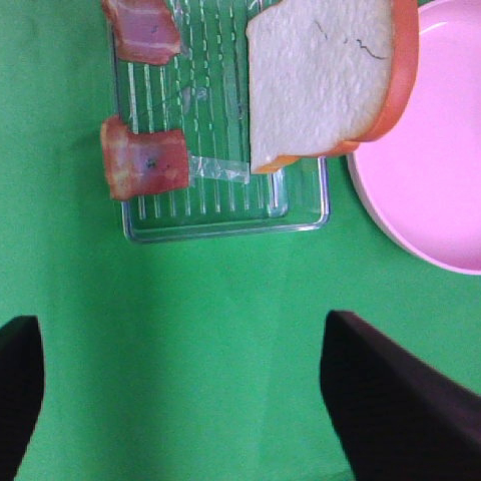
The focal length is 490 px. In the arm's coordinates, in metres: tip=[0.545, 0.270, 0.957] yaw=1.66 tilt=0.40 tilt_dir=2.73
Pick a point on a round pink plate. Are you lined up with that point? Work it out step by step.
Round pink plate: at (428, 180)
Going straight down, the gripper lands at: (109, 258)
Error right in the image ≈ 0.246 m
Error up in the image ≈ 0.060 m
Image right, in the arm's axes = (cos(yaw), sin(yaw)) = (cos(1.66), sin(1.66)) = (-0.089, 0.996)
Image up, in the arm's axes = (-sin(yaw), cos(yaw)) = (-0.996, -0.089)
Move = error right · image right + error up · image up = 0.246 · (-0.089, 0.996) + 0.060 · (-0.996, -0.089) = (-0.082, 0.240) m
Target = tip + move = (0.545, 0.270) + (-0.082, 0.240) = (0.463, 0.510) m
Distance to move = √((-0.082)² + 0.240²) = 0.254 m
Lined up (within 0.02 m)? 0.254 ≥ 0.02, so no
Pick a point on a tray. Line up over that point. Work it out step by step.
Tray: at (196, 94)
Going straight down, the gripper lands at: (109, 258)
Error right in the image ≈ 0.061 m
Error up in the image ≈ 0.117 m
Image right, in the arm's axes = (cos(yaw), sin(yaw)) = (cos(1.66), sin(1.66)) = (-0.089, 0.996)
Image up, in the arm's axes = (-sin(yaw), cos(yaw)) = (-0.996, -0.089)
Move = error right · image right + error up · image up = 0.061 · (-0.089, 0.996) + 0.117 · (-0.996, -0.089) = (-0.122, 0.050) m
Target = tip + move = (0.545, 0.270) + (-0.122, 0.050) = (0.423, 0.320) m
Distance to move = √((-0.122)² + 0.050²) = 0.132 m
Lined up before moving (within 0.02 m)? 0.132 ≥ 0.02, so no
